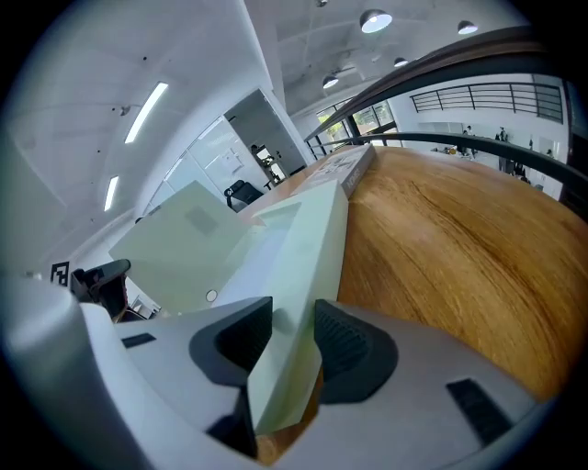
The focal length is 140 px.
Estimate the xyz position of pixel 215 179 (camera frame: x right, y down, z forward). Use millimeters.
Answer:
(-1781, -1132, 2738)

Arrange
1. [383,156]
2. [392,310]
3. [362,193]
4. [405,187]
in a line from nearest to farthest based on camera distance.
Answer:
1. [392,310]
2. [405,187]
3. [362,193]
4. [383,156]

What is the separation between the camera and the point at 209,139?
228.5cm

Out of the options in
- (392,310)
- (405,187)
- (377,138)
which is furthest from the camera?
(377,138)

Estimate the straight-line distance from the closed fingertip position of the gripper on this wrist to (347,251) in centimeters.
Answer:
11.4

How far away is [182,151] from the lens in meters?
2.33

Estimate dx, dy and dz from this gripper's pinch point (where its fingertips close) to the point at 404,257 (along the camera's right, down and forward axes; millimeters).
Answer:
(130, -22, 22)

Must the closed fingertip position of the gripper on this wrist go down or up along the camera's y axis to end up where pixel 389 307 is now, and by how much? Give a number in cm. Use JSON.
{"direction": "down", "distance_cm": 2.1}

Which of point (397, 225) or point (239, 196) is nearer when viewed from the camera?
point (397, 225)

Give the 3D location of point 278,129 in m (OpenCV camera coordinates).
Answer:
(-0.604, -3.774, 4.504)

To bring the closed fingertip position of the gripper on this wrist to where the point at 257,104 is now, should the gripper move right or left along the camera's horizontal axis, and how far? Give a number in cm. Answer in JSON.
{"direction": "left", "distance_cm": 124.7}

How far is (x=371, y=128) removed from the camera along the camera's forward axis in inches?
185.77

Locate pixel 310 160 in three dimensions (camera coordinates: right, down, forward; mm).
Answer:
(331, -1430, 2634)

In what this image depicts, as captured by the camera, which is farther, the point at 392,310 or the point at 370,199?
the point at 370,199

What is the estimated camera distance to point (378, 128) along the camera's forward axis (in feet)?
15.35

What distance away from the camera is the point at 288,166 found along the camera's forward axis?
5289mm

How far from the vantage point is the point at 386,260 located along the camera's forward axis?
5.54 inches

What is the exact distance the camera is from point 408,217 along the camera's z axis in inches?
6.29

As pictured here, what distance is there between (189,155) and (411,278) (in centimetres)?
376.1

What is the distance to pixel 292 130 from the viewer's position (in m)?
2.31

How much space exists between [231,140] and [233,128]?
9.74 inches

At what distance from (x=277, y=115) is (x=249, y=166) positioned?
1.16 m

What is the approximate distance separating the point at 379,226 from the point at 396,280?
8.6 centimetres

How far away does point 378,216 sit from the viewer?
19.4cm

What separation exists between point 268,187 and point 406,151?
258.2cm

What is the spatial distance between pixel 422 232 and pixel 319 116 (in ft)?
20.49

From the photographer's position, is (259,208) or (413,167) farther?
(259,208)
